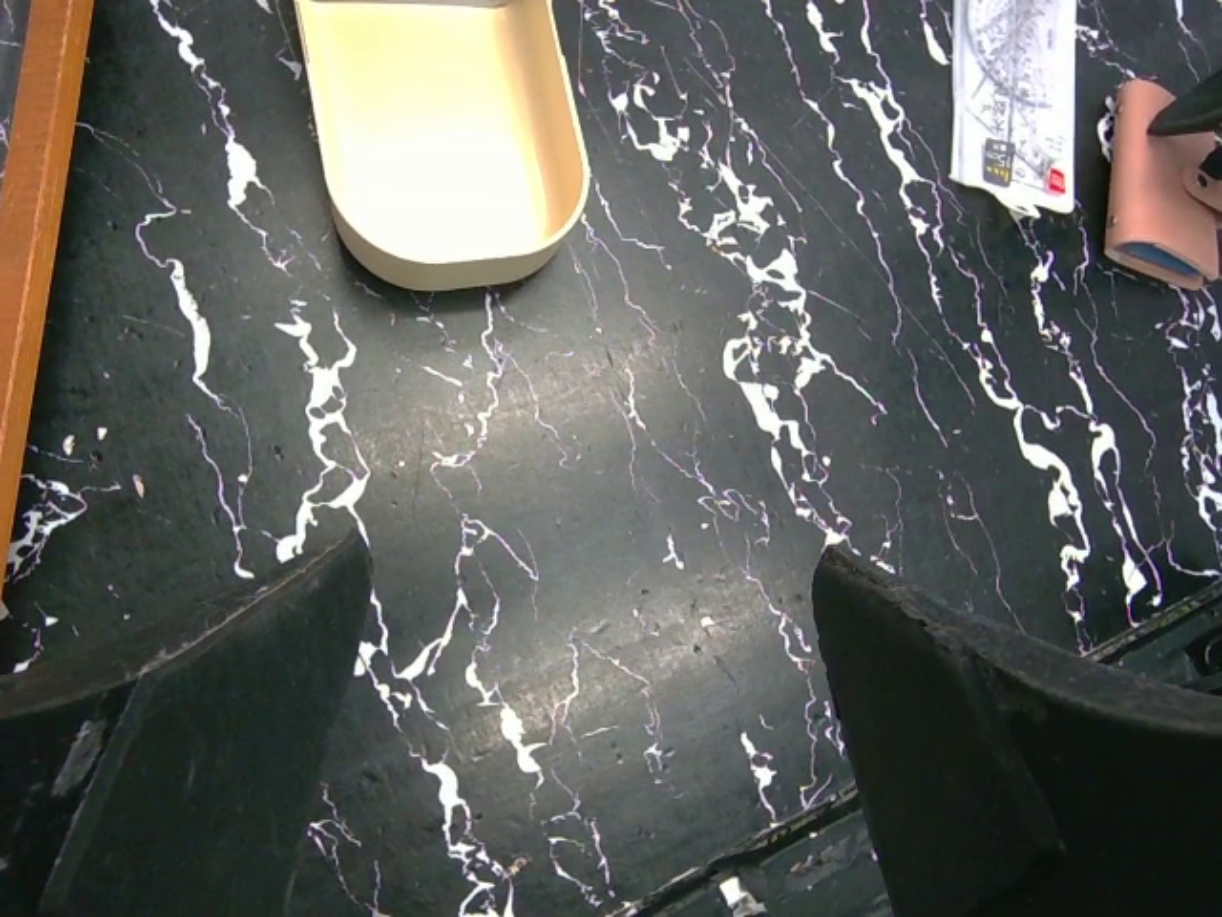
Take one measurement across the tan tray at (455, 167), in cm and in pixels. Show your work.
Physical size ≈ 10.2 cm
Opposite edges: (321, 155), (575, 111)
Size in the image = √((575 - 321)² + (155 - 111)²) = 258 px
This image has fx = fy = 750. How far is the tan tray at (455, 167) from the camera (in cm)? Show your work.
Depth = focal length · physical size / size in the image = 750 · 10.2 / 258 = 29.7 cm
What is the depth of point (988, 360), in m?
0.397
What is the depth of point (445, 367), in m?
0.320
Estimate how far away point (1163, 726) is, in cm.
6.0
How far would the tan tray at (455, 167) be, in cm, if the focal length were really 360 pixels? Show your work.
Depth = focal length · physical size / size in the image = 360 · 10.2 / 258 = 14.2 cm
